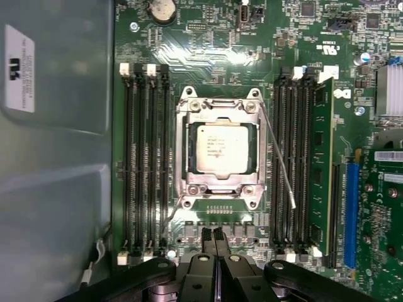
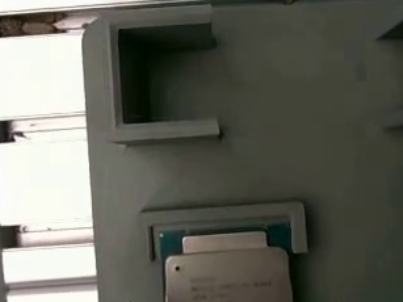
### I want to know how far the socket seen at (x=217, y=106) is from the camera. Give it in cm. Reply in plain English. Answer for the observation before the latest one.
Relative to the camera, the socket seen at (x=217, y=106) sits at a depth of 20.7 cm.

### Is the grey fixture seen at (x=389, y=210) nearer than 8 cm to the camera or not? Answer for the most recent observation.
no

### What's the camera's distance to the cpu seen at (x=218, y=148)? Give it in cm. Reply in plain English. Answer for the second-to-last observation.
Measured from the camera, the cpu seen at (x=218, y=148) is 20.6 cm away.

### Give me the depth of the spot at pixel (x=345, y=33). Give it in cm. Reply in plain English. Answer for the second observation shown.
The distance between the lens and the spot at pixel (x=345, y=33) is 18.9 cm.

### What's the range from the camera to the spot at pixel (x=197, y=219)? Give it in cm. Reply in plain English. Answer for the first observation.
The picture puts the spot at pixel (x=197, y=219) at a depth of 21.6 cm.

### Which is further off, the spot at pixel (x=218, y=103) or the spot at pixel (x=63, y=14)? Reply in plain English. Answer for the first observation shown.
For the spot at pixel (x=218, y=103) versus the spot at pixel (x=63, y=14), the deeper object is the spot at pixel (x=218, y=103).

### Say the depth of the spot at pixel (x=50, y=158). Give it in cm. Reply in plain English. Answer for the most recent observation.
From the look of it, the spot at pixel (x=50, y=158) is 19.7 cm from the camera.

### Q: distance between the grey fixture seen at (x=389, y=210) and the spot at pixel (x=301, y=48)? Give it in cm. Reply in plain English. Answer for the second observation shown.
The grey fixture seen at (x=389, y=210) and the spot at pixel (x=301, y=48) sit about 6.8 cm from each other.

